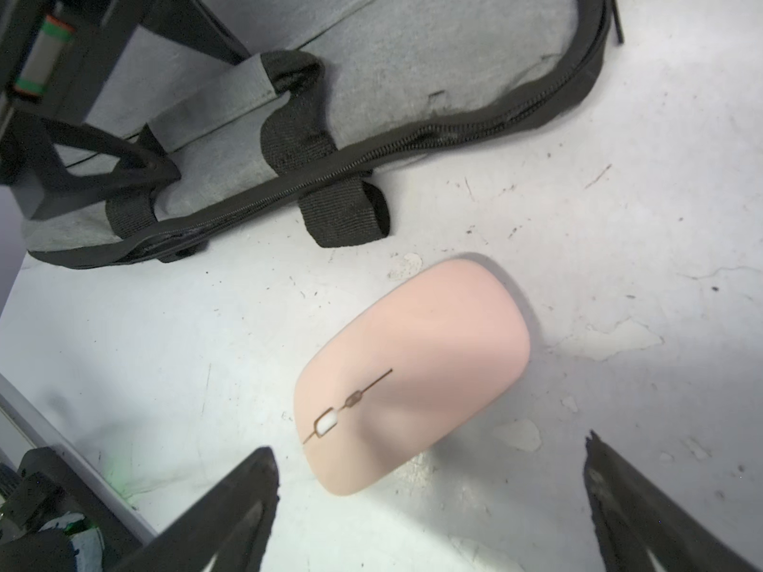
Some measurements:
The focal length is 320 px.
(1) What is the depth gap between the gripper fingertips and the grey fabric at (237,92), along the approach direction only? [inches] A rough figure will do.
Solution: That'd be 5 in.
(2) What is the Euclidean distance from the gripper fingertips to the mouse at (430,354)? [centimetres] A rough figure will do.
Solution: Around 4 cm to the mouse at (430,354).
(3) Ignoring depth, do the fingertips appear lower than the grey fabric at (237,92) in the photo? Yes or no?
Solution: Yes.
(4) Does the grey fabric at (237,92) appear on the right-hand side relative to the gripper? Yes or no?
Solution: no
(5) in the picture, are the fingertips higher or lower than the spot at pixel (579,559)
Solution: In the picture, the fingertips appear higher than the spot at pixel (579,559).
